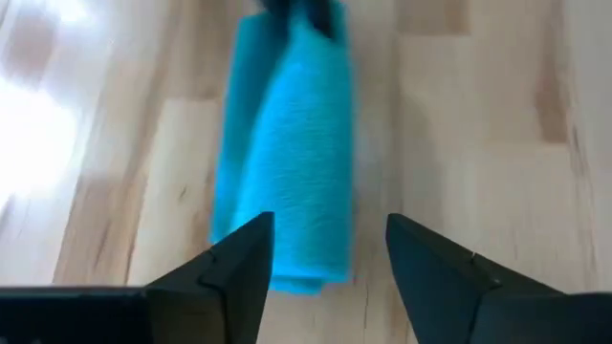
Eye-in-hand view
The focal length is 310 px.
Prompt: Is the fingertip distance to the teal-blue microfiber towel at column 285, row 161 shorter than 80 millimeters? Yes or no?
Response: yes

